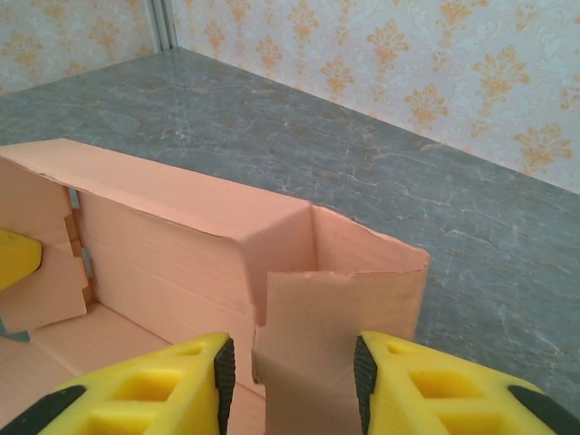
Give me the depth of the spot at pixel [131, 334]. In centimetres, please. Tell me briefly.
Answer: 20.0 cm or so.
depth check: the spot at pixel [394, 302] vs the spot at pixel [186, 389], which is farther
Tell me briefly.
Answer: Probably the spot at pixel [394, 302].
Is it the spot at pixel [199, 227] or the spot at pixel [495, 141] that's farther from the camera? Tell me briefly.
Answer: Looks like the spot at pixel [495, 141].
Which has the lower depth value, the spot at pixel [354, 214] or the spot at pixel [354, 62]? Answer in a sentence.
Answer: That would be the spot at pixel [354, 214].
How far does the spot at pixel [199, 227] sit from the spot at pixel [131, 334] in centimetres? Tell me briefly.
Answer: approx 12.6 cm
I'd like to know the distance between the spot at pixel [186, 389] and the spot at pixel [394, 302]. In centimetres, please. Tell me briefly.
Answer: Roughly 5.6 cm.
